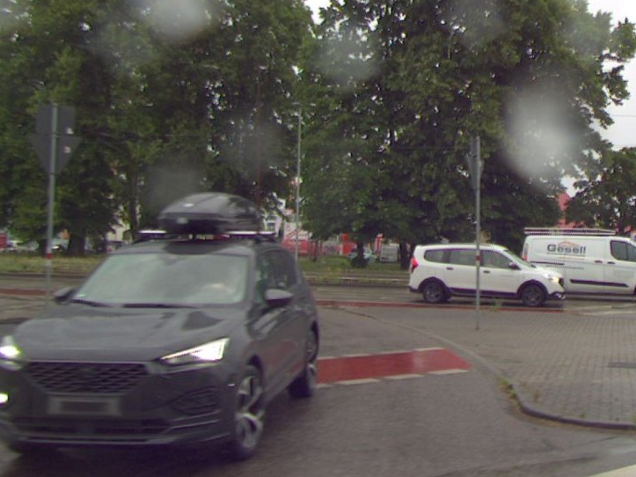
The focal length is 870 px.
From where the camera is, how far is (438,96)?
161 feet

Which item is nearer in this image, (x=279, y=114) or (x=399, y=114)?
(x=399, y=114)

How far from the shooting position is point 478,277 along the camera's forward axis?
2382 centimetres

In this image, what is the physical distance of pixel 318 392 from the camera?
9526 mm

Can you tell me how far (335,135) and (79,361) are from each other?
46.1 metres

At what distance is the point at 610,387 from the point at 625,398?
711 mm

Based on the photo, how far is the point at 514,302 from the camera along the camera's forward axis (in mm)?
24074

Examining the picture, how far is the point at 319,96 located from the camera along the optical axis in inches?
2200

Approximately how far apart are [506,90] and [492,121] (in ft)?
13.2

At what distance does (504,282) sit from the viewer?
2358 centimetres

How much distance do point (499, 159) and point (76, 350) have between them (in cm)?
4901

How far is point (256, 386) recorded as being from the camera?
692 centimetres

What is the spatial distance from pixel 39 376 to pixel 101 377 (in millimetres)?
402

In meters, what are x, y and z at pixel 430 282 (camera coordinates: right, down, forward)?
(3.21, 1.18, 24.34)

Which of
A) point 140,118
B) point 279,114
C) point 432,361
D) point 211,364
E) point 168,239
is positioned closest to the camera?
point 211,364

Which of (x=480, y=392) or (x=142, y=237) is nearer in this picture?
(x=142, y=237)

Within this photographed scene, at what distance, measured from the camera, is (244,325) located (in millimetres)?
6780

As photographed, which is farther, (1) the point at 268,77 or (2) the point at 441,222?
(1) the point at 268,77

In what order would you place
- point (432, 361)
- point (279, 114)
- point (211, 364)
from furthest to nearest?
point (279, 114), point (432, 361), point (211, 364)

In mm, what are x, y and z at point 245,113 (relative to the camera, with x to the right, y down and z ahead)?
(-5143, -8957, 66130)

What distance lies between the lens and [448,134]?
47471 millimetres

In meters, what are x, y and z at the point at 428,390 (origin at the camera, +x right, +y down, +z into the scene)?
(1.23, 1.61, 9.51)

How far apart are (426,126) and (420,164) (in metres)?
2.29
